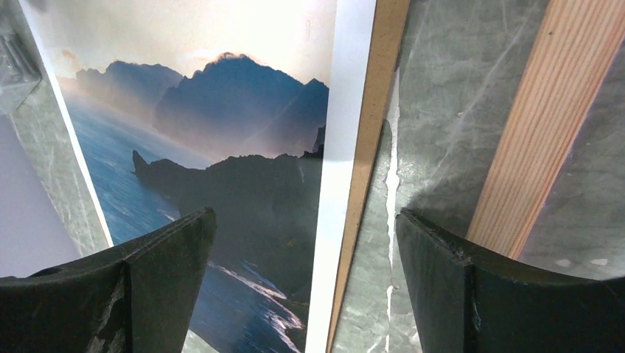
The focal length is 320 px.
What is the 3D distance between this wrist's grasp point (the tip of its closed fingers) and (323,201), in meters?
0.03

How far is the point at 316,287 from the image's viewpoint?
21.0cm

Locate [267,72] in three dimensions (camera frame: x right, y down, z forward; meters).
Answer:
(-0.025, -0.050, 0.155)

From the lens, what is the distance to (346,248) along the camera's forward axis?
0.594ft

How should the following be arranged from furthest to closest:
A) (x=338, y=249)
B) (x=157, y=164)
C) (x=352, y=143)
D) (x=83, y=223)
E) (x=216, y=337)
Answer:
(x=83, y=223)
(x=216, y=337)
(x=157, y=164)
(x=338, y=249)
(x=352, y=143)

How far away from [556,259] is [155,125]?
24.1cm

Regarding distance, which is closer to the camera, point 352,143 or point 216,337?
point 352,143

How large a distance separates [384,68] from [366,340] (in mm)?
171

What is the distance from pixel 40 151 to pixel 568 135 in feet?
1.67

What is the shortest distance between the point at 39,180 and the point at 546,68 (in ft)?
1.90

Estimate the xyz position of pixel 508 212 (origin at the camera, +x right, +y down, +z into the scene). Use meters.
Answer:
(0.075, 0.015, 0.125)

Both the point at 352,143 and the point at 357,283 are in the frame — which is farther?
the point at 357,283

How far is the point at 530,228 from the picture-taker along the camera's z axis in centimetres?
12.4

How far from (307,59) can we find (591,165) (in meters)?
0.11

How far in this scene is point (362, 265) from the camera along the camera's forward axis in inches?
7.11

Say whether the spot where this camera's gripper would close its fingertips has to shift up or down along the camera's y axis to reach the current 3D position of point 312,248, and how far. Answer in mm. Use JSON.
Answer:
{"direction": "down", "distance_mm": 26}

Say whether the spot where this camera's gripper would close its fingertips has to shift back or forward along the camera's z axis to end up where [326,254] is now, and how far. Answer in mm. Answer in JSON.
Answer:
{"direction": "forward", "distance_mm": 41}

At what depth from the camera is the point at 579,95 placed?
9.9 centimetres

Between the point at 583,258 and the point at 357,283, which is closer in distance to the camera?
the point at 583,258

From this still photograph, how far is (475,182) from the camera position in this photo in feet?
0.42

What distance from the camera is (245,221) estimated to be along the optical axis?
0.22m

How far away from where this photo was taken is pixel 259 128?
17.3cm

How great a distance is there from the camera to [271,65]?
15.2cm

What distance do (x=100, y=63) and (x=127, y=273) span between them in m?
0.21

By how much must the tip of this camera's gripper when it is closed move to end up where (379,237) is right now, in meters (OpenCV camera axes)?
(0.038, 0.014, 0.016)

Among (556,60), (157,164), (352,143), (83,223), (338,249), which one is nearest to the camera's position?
(556,60)

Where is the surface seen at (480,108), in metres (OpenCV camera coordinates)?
(0.059, -0.024, 0.115)
